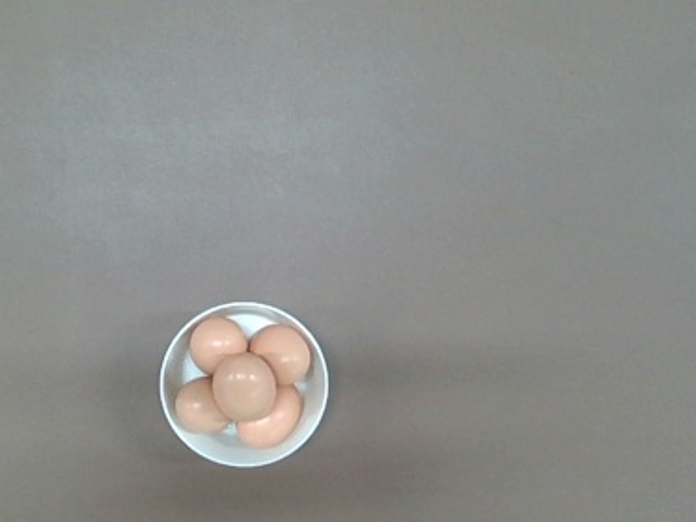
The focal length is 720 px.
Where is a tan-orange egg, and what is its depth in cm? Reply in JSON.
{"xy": [273, 427], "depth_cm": 51.6}
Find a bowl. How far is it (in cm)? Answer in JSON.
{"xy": [222, 446], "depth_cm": 53.2}
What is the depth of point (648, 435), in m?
0.57
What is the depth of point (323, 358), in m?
0.56
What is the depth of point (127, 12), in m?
0.52
